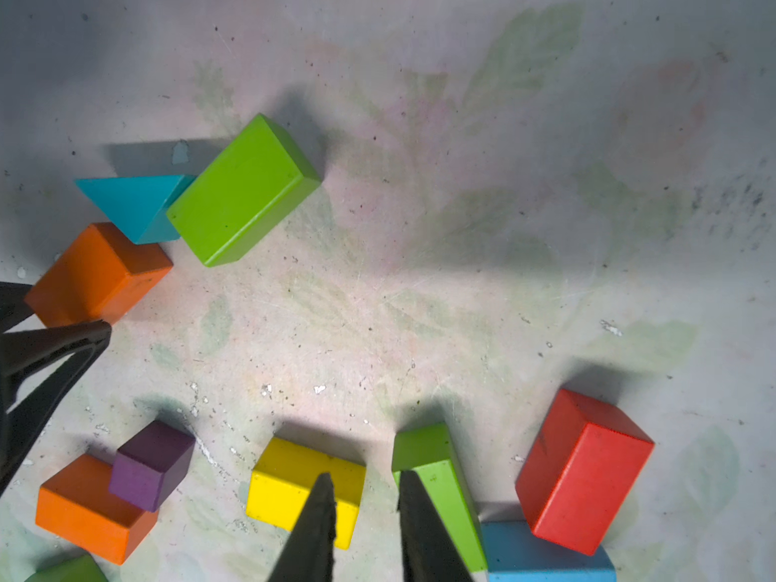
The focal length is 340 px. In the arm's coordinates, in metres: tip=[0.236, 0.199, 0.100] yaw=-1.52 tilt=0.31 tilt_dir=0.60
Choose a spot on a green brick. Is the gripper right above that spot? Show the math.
Green brick: pixel (245, 190)
Going straight down, the gripper lands at: (386, 356)
Gap right in the image: about -0.058 m
Gap up in the image: about 0.078 m
Image right, in the arm's axes = (cos(yaw), sin(yaw)) = (cos(-1.52), sin(-1.52)) = (0.051, -0.999)
Image up, in the arm's axes = (-sin(yaw), cos(yaw)) = (0.999, 0.051)
Move = gap right * image right + gap up * image up = -0.058 * (0.051, -0.999) + 0.078 * (0.999, 0.051) = (0.075, 0.062) m
New position = tip + move = (0.236, 0.199) + (0.075, 0.062) = (0.311, 0.261) m
Distance to move = sqrt(0.075^2 + 0.062^2) = 0.097 m
Lined up (within 0.02 m)? 0.097 >= 0.02, so no
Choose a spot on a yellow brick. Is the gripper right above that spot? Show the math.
Yellow brick: pixel (291, 490)
Going straight down, the gripper lands at: (386, 356)
Gap right in the image: about -0.045 m
Gap up in the image: about -0.061 m
Image right, in the arm's axes = (cos(yaw), sin(yaw)) = (cos(-1.52), sin(-1.52)) = (0.051, -0.999)
Image up, in the arm's axes = (-sin(yaw), cos(yaw)) = (0.999, 0.051)
Move = gap right * image right + gap up * image up = -0.045 * (0.051, -0.999) + (-0.061) * (0.999, 0.051) = (-0.063, 0.042) m
New position = tip + move = (0.236, 0.199) + (-0.063, 0.042) = (0.173, 0.241) m
Distance to move = sqrt((-0.063)^2 + 0.042^2) = 0.076 m
Lined up (within 0.02 m)? 0.076 >= 0.02, so no
